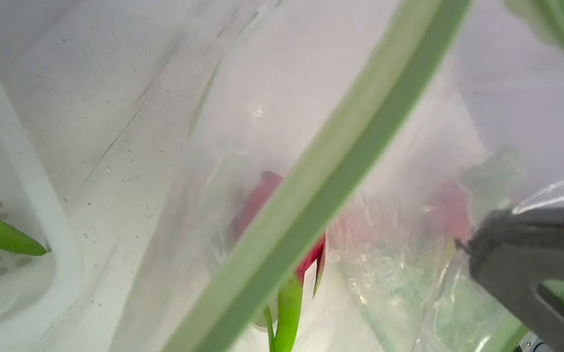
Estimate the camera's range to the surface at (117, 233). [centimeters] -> I'd say 31.9 cm.
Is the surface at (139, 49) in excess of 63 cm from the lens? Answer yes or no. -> no
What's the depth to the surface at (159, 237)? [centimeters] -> I'd say 33.1 cm.
